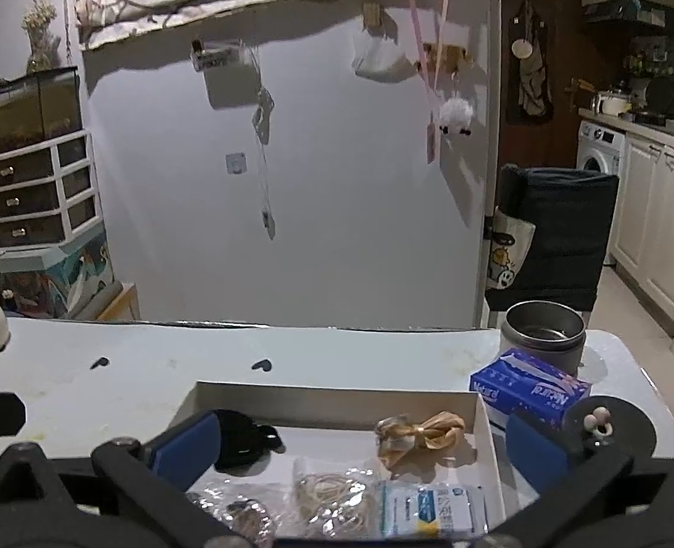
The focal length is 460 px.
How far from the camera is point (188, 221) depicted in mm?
1334

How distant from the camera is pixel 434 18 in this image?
99.8 centimetres

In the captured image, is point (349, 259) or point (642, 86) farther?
point (642, 86)

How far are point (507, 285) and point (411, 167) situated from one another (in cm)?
47.4

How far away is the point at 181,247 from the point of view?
137.1 centimetres

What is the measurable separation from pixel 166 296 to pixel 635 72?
3.227 m

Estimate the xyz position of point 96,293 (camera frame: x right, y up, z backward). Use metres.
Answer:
(-0.766, -0.051, -1.327)

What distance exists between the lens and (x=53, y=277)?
3.643 feet

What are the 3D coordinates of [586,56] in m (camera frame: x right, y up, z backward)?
(1.772, 1.622, -2.723)

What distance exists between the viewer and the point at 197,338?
68.8 cm

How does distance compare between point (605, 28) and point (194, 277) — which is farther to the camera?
point (605, 28)

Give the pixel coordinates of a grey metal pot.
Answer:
(543, 333)

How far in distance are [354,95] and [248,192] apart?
39.9cm

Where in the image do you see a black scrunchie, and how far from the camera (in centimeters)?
(242, 438), 44.9 centimeters

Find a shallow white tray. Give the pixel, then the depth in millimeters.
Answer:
(483, 433), 430 millimeters

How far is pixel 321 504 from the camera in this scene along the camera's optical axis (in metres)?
0.366

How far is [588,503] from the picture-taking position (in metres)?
0.060

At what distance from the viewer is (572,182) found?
1187 millimetres

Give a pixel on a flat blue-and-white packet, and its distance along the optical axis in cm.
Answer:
(434, 510), 37.5 cm

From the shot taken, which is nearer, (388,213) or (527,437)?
(527,437)

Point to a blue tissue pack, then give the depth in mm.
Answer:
(530, 389), 449 mm

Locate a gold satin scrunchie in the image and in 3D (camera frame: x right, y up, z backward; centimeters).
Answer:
(419, 432), at (8.3, -16.2, -44.6)

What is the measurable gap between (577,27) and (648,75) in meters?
0.630
